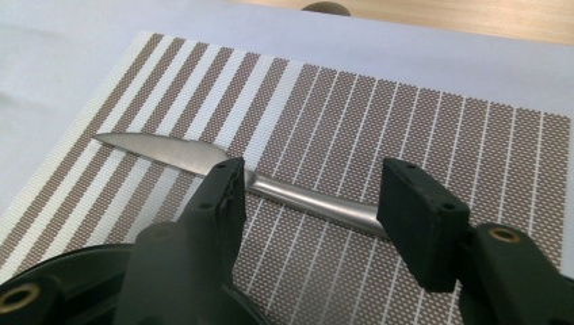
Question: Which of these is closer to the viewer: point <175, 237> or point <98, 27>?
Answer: point <175, 237>

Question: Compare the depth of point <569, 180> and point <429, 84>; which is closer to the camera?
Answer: point <569, 180>

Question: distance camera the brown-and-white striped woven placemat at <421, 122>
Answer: 17 cm

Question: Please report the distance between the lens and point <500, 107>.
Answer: 16 cm

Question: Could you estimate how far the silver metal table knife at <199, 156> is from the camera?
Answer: 18 cm

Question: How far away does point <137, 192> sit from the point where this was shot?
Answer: 18 cm

